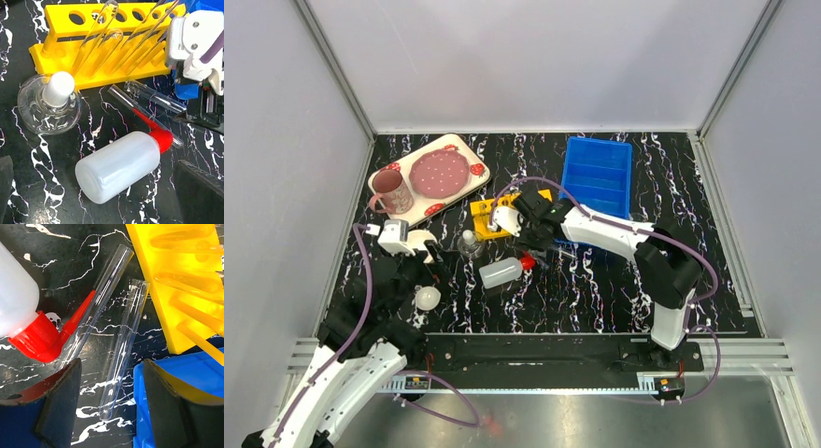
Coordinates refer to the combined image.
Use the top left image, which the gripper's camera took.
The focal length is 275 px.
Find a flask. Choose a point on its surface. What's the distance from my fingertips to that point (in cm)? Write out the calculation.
Where the fingertips would meet: pixel (94, 163), depth ≈ 14.9 cm
Flask: pixel (48, 103), depth ≈ 30.5 cm
Ahead = object depth − fingertip depth = 30.5 − 14.9 = 15.6 cm
Right of the fingertips ≈ -5.3 cm
Down from the fingertips ≈ -4.7 cm
Total distance = √(ahead² + right² + down²) = √(15.6² + (-5.3)² + (-4.7)²) = 17.1 cm
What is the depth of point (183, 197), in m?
0.132
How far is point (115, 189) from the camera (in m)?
0.325
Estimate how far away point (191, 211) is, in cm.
12.2
